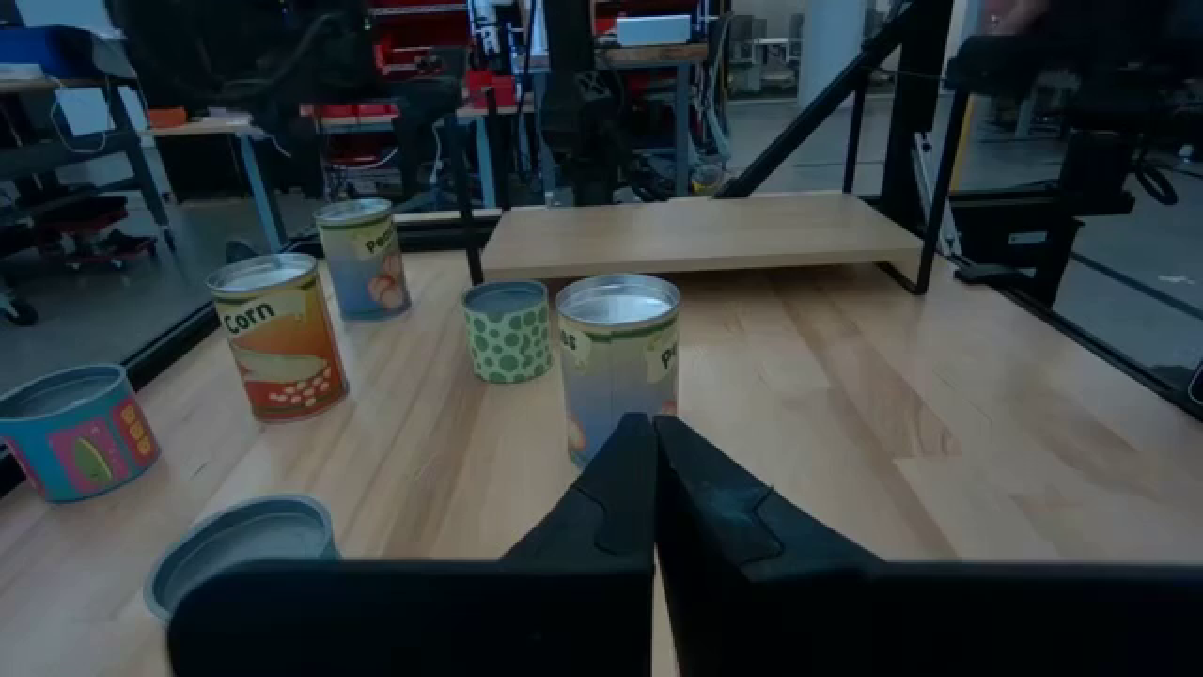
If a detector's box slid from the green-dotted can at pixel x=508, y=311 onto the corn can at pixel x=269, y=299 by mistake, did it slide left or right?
left
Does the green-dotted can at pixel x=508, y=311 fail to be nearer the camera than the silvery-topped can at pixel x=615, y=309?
yes
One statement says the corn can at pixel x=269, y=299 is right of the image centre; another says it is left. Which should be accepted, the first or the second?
the second
